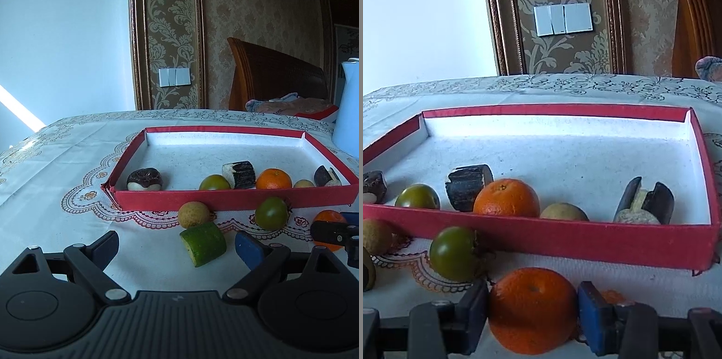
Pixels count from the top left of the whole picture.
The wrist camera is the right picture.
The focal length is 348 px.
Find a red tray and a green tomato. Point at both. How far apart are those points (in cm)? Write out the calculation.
Red tray: pixel (589, 242), depth ≈ 19.4 cm
Green tomato: pixel (454, 253), depth ≈ 19.4 cm
Difference in the image plane ≈ 7.7 cm
Depth difference = 19.4 - 19.4 = 0.0 cm
Total distance = sqrt(difference in the image plane^2 + depth difference^2) = sqrt(7.7^2 + 0.0^2) = 7.7 cm
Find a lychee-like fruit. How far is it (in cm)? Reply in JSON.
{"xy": [373, 235], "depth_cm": 22.7}
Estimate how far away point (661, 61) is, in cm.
111.4
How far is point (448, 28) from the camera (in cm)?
88.3
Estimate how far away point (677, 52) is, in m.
1.063
